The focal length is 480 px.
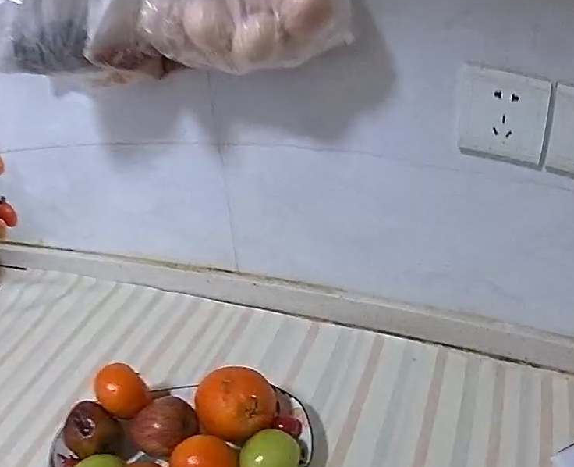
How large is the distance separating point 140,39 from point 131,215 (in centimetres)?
30.7

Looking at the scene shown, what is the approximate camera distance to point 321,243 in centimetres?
57.4

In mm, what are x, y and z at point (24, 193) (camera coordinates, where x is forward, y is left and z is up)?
(696, 415, 83)

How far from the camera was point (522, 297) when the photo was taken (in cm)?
51.1

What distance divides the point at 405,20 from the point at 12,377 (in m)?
0.626

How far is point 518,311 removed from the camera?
52.2cm

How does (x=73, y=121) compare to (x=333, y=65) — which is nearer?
(x=333, y=65)

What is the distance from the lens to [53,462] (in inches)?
16.05

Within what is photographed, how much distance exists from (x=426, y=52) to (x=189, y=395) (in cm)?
42.5

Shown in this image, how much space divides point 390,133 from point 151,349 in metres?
0.387

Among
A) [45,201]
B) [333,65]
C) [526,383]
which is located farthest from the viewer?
[45,201]

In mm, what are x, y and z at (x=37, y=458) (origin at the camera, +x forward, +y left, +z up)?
(440, 277, -240)

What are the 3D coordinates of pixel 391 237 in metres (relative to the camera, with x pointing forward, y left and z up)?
(0.538, -0.118, -0.002)

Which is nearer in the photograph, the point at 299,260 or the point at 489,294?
the point at 489,294

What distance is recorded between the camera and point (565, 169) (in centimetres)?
42.0

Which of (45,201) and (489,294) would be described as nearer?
(489,294)

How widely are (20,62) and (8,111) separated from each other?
0.820 ft

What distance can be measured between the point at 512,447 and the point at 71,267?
2.263 ft

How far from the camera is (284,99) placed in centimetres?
49.4

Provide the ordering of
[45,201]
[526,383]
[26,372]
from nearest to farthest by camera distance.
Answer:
1. [526,383]
2. [26,372]
3. [45,201]

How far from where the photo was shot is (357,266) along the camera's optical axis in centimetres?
57.5

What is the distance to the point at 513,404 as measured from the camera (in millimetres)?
482

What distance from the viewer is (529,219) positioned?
46.4 centimetres
